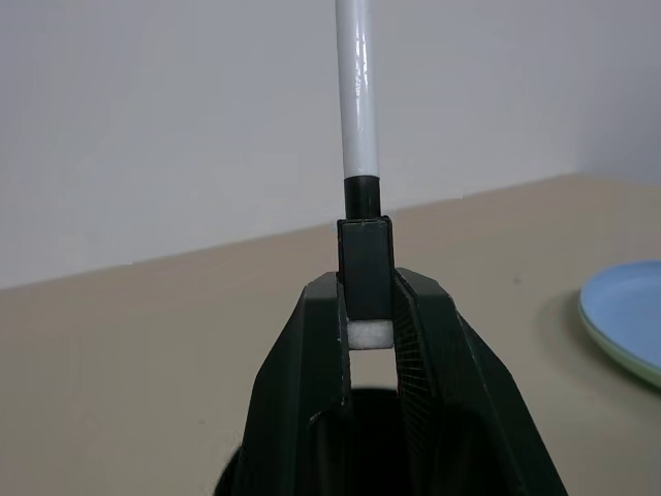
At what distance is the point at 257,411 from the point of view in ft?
0.203

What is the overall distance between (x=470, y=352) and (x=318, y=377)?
0.084 ft

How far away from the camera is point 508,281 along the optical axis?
1.479ft

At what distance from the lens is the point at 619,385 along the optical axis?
0.282 m

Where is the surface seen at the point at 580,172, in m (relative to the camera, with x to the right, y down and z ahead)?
(0.551, -0.172, 0.886)

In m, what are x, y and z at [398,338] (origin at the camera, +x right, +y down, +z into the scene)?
(0.015, 0.019, 0.088)

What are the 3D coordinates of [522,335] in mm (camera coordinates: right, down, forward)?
(167, 74, 352)

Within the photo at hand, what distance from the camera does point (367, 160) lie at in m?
0.099

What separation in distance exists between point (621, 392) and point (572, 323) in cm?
9.0

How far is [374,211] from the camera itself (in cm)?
9.9

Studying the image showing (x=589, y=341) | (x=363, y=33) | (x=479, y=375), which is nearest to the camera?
(x=479, y=375)

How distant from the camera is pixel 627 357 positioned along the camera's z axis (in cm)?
28.0

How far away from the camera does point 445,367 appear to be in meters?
0.065

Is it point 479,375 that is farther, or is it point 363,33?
point 363,33

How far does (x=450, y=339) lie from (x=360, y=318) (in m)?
0.030

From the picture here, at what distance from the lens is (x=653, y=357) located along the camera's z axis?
0.301 m

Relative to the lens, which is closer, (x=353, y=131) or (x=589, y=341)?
(x=353, y=131)

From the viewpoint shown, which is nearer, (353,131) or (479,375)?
(479,375)

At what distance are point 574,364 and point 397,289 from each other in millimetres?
291

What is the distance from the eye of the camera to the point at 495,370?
66 mm

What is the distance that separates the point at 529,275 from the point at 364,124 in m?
0.425

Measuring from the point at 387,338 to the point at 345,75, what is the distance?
0.064 m

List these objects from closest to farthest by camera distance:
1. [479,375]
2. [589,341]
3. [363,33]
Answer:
[479,375] → [363,33] → [589,341]
